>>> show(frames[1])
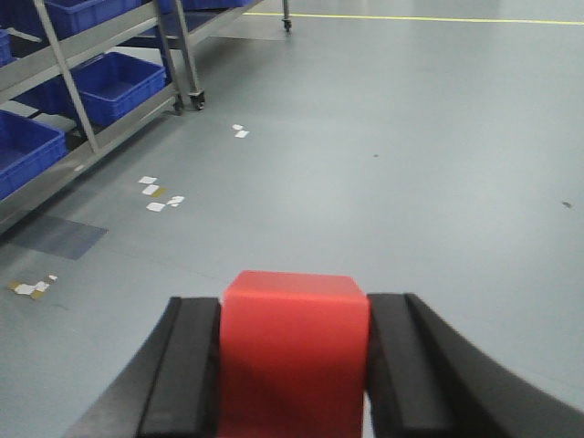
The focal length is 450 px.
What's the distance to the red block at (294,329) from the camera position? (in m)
0.10
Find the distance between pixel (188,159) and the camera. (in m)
2.08
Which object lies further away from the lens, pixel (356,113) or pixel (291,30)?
pixel (291,30)
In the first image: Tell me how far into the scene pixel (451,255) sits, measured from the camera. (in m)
1.41
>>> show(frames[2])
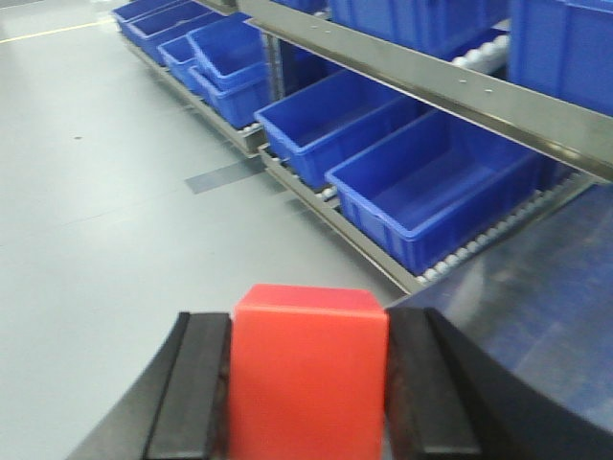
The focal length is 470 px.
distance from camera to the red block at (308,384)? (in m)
0.10
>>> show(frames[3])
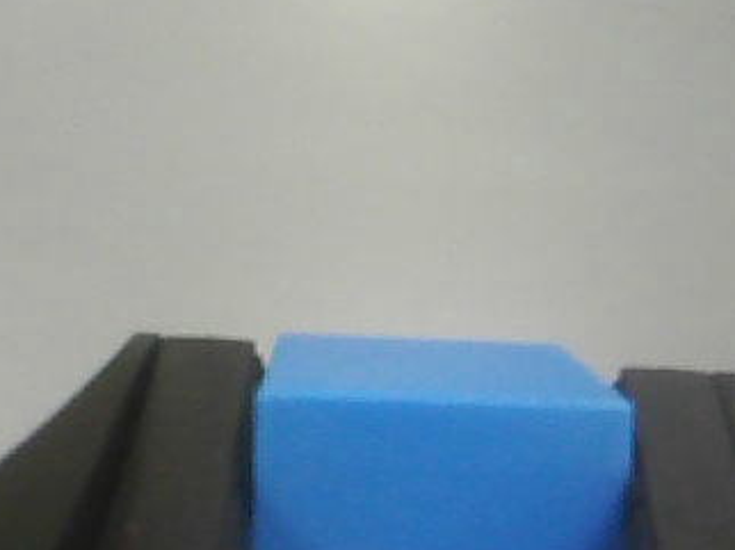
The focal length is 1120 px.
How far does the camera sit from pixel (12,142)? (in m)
1.45
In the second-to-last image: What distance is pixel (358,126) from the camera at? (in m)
1.41
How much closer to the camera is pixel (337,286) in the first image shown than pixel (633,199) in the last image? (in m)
1.42
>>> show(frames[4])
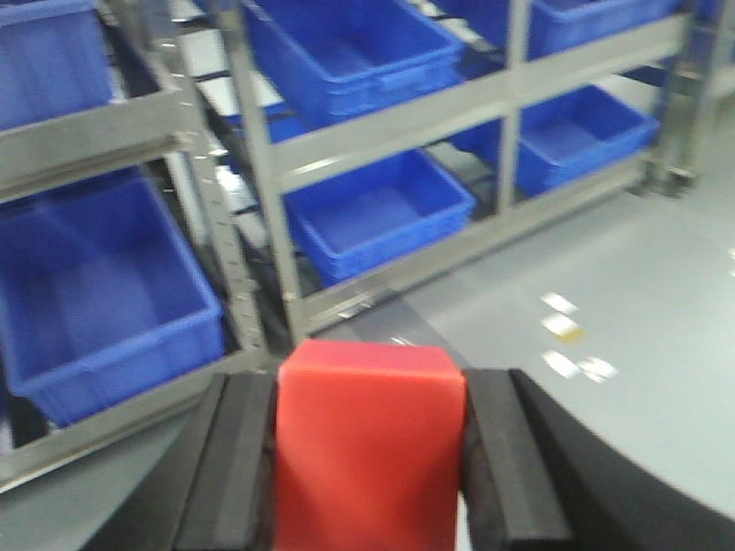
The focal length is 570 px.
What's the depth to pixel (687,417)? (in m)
1.16
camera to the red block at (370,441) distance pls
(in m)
0.10
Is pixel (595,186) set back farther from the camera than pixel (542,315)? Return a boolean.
True
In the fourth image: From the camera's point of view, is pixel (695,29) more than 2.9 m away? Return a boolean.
False
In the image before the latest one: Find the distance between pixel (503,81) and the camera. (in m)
1.64
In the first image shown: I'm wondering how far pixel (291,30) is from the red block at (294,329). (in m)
3.66
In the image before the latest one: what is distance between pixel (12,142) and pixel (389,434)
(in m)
1.43
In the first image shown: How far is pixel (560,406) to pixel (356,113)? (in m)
2.24
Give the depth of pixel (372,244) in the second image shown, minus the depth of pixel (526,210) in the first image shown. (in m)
-0.25
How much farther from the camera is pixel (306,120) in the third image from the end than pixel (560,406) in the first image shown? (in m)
1.59
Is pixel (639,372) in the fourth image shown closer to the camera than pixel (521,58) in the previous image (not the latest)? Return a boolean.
True
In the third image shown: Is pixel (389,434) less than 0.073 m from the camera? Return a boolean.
False
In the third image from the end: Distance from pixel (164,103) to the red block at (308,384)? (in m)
2.57
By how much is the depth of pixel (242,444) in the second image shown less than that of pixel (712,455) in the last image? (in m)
0.98
